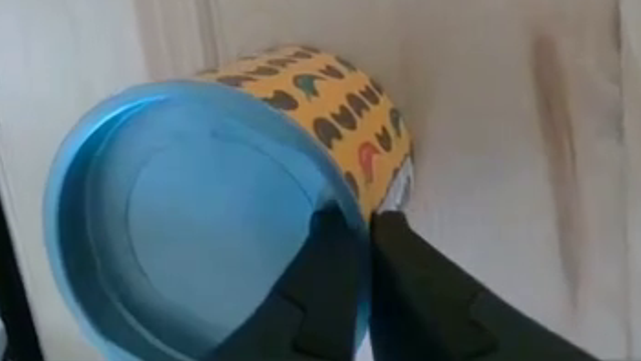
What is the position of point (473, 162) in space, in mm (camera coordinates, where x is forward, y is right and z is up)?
(145, 37, 5)

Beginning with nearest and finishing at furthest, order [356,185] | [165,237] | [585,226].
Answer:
[356,185] < [165,237] < [585,226]

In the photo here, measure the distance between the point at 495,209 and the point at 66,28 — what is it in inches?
5.03

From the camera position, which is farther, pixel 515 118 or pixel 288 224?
pixel 515 118

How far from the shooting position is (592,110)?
0.133m

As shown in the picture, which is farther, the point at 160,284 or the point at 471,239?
the point at 471,239

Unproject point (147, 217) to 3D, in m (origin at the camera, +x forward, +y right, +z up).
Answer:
(0.121, -0.035, -0.007)

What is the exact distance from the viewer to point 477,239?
0.152m

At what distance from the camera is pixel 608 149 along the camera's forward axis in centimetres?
13.5

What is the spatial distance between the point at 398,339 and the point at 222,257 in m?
0.045

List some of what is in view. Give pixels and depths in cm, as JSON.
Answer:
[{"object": "yellow-orange can", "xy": [207, 217], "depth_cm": 11.8}]

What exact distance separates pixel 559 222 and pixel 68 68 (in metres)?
0.140

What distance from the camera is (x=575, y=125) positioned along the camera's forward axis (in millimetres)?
135

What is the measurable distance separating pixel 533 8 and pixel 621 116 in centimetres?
3.1

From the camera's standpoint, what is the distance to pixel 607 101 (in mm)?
131

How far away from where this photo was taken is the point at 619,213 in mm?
139

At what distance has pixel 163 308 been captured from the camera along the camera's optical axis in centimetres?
12.6

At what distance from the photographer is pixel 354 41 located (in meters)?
0.143
